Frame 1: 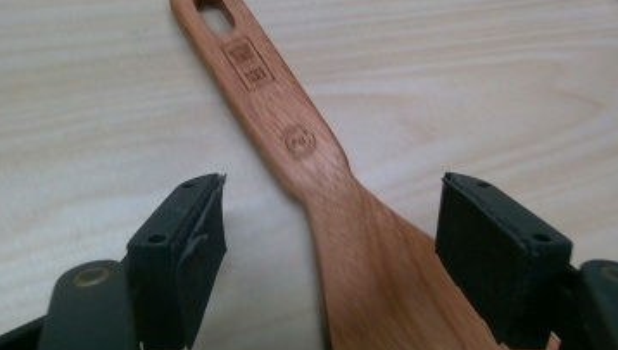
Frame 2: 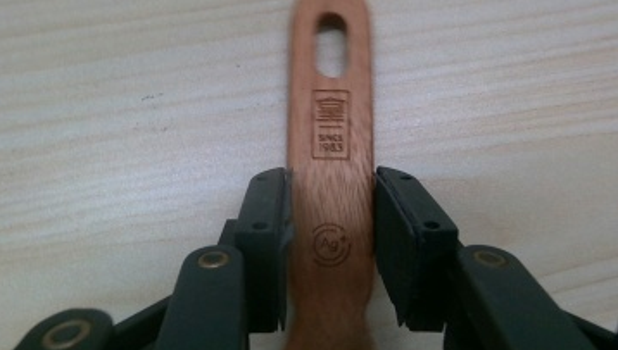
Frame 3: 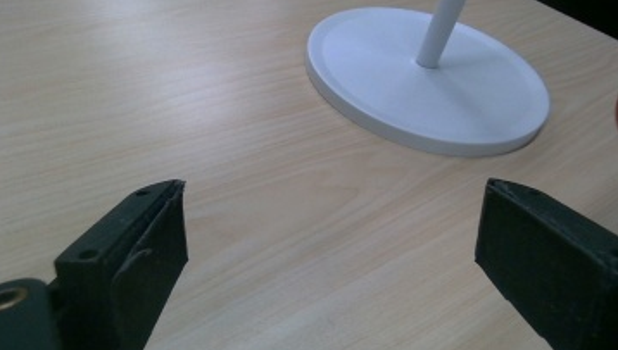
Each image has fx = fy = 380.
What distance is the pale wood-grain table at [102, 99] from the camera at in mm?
Relative to the camera, the pale wood-grain table at [102, 99] sits at a depth of 256 millimeters.
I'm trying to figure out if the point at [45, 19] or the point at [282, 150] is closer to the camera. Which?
Looking at the point at [45, 19] and the point at [282, 150], what sits nearer the lens is the point at [282, 150].
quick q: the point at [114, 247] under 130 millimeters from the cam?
yes
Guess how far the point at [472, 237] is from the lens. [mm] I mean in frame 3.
Seen from the camera, the point at [472, 237] lies at a depth of 222 millimeters.
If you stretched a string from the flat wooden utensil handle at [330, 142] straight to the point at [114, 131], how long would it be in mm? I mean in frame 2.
Measured point to point, the flat wooden utensil handle at [330, 142] and the point at [114, 131] are 68 millimeters apart.
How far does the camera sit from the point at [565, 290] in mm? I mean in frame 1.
The depth at the point at [565, 290] is 68 millimeters.
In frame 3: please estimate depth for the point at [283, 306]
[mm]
From the lens, the point at [283, 306] is about 177 millimeters away.
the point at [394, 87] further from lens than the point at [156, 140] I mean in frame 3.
yes
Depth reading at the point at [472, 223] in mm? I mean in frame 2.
The distance between the camera and the point at [472, 223] comes out to 114 millimeters.
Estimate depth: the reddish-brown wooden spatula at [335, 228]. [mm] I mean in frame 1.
Seen from the camera, the reddish-brown wooden spatula at [335, 228] lies at a depth of 124 millimeters.
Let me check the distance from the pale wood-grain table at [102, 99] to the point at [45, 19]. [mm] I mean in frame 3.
Straight-line distance, the pale wood-grain table at [102, 99] to the point at [45, 19]: 130 millimeters.
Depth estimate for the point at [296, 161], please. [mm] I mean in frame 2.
The point at [296, 161] lies at roughly 93 millimeters from the camera.
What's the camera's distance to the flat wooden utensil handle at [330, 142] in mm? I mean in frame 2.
The range from the camera to the flat wooden utensil handle at [330, 142] is 93 millimeters.
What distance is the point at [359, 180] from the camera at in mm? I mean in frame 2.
The point at [359, 180] has a depth from the camera of 92 millimeters.
